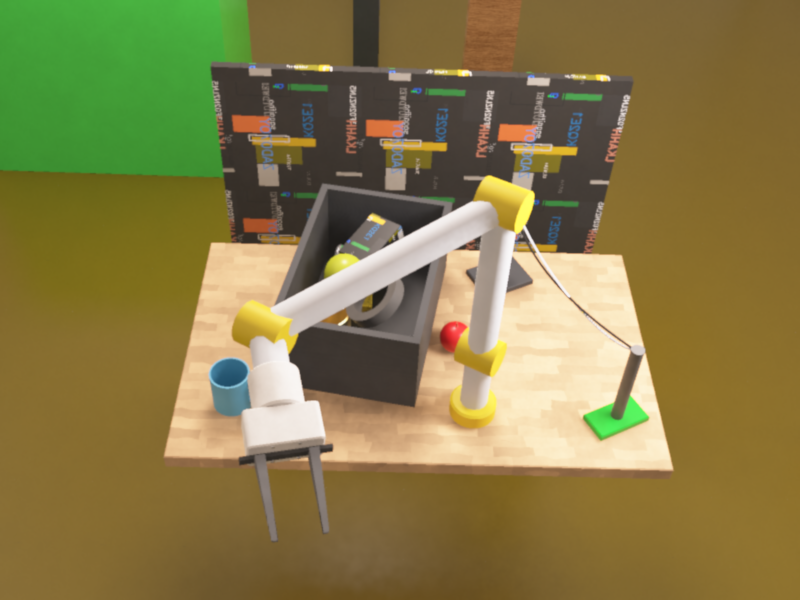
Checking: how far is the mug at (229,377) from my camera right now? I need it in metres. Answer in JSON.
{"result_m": 1.67}

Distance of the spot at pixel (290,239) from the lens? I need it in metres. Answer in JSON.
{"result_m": 2.29}

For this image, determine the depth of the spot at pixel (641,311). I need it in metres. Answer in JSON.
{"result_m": 2.93}

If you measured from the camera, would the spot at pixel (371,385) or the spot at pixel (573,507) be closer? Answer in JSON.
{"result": "spot at pixel (371,385)"}

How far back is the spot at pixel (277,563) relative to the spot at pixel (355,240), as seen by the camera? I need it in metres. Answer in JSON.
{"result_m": 0.49}

